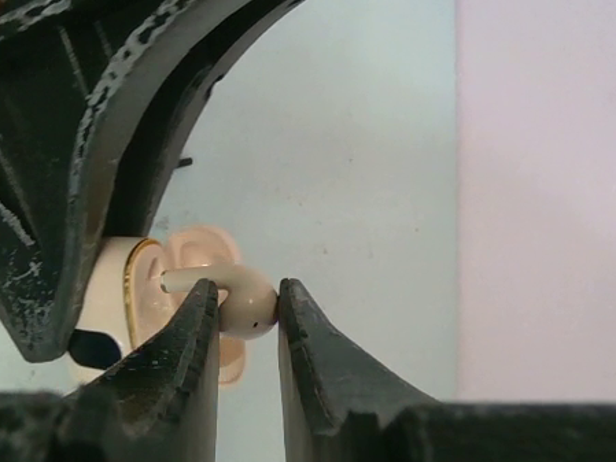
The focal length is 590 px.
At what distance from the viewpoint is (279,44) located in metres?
0.54

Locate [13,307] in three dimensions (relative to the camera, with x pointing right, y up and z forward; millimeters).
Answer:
(-77, -20, 148)

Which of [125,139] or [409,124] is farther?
[409,124]

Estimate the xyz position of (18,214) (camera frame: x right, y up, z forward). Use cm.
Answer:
(-6.9, 0.4, 13.4)

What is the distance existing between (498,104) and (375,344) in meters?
0.33

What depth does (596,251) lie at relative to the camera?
66.4 cm

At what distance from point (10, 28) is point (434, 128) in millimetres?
666

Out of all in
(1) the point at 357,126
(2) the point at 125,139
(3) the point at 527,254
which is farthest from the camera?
(3) the point at 527,254

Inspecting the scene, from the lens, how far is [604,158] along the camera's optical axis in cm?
65.8

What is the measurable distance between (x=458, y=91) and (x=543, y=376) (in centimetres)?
35.9

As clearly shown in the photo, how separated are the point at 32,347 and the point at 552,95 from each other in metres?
0.67

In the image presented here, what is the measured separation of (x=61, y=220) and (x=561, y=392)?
0.68 metres

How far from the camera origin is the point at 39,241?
0.14m

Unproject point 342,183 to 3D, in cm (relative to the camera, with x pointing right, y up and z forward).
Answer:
(3.3, 4.9, 60.3)

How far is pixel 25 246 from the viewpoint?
138 millimetres

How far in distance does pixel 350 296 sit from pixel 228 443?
19.6cm

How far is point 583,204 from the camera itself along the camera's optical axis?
0.67 m

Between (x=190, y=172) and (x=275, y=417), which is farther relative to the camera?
(x=275, y=417)

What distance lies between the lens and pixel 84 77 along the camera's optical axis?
0.363 ft

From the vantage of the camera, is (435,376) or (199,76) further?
(435,376)

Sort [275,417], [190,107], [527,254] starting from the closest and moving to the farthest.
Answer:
[190,107] < [275,417] < [527,254]

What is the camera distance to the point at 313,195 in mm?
571

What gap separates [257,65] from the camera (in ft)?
1.70
